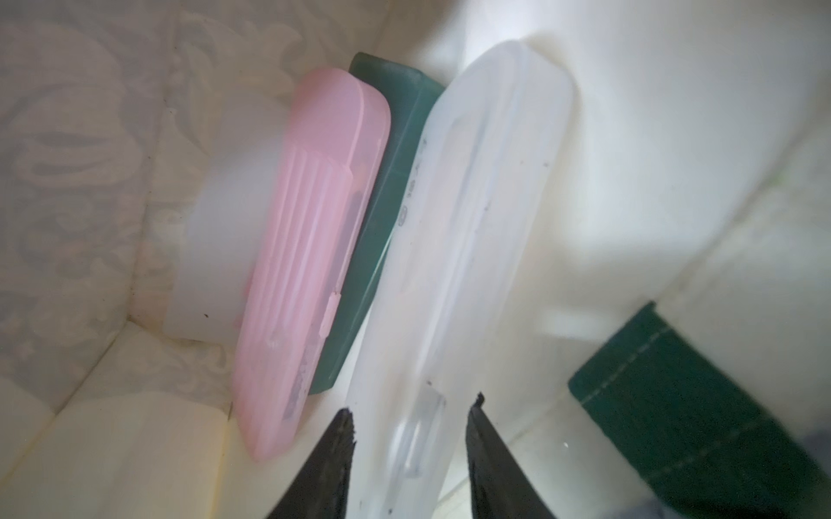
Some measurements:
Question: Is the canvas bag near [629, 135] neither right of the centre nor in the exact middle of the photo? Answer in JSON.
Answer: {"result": "no"}

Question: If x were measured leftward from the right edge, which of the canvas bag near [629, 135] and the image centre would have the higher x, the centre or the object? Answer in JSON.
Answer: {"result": "the centre"}

